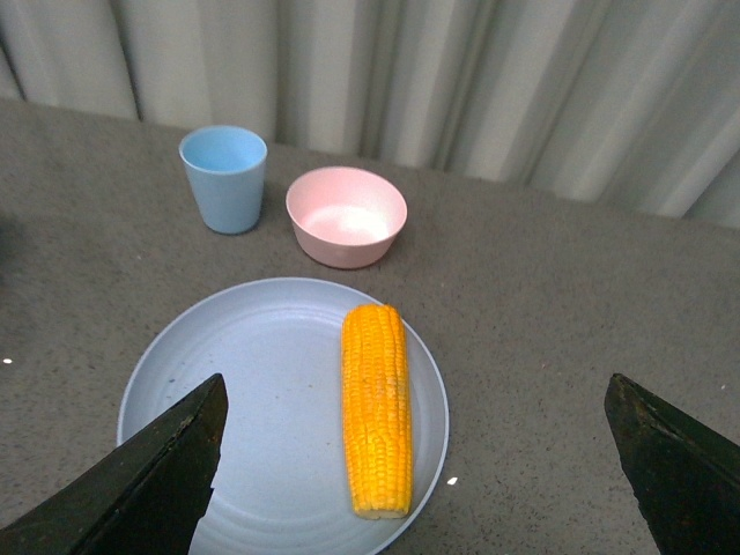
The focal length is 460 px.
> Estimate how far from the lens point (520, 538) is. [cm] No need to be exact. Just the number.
30
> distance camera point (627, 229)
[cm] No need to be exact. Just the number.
56
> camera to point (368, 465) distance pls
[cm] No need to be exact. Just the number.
28
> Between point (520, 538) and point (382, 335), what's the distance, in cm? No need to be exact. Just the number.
16
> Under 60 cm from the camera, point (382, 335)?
yes
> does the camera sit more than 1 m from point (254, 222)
no
